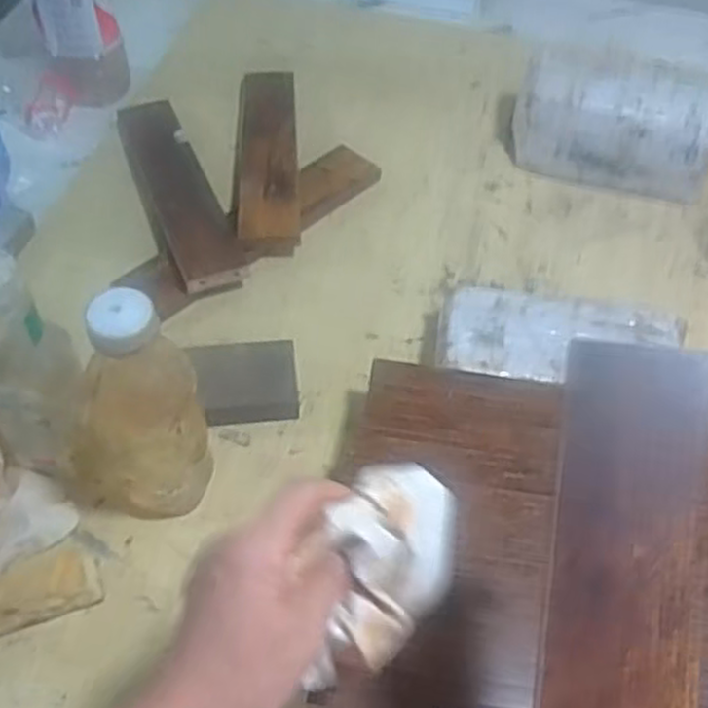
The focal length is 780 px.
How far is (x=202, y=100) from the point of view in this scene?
953mm

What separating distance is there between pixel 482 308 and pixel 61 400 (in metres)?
0.351

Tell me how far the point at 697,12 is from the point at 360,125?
665 millimetres

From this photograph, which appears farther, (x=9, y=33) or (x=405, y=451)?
(x=9, y=33)

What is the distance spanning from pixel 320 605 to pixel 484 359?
342 millimetres

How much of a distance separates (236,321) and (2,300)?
0.892 ft

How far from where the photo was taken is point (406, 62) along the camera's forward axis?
103.9cm

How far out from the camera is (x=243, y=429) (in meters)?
0.656

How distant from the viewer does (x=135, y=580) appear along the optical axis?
0.579 m

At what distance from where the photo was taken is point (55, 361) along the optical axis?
21.90 inches

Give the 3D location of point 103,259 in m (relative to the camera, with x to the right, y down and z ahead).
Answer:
(-0.246, -0.092, 0.788)

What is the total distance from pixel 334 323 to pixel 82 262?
0.843ft

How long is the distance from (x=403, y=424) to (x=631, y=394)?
0.286m

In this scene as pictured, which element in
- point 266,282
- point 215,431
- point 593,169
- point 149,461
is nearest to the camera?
point 149,461

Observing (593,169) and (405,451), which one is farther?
(593,169)

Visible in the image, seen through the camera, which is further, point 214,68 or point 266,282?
point 214,68

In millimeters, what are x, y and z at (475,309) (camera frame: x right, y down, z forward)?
(108, -38, 684)

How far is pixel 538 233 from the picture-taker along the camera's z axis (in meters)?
0.838

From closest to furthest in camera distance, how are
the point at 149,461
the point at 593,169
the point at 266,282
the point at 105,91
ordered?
the point at 149,461 < the point at 266,282 < the point at 593,169 < the point at 105,91

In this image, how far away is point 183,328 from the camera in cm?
71.6

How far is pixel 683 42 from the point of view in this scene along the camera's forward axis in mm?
1122

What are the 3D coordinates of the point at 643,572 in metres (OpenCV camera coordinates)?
(0.115, 0.087, 0.301)

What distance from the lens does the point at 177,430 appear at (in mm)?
516
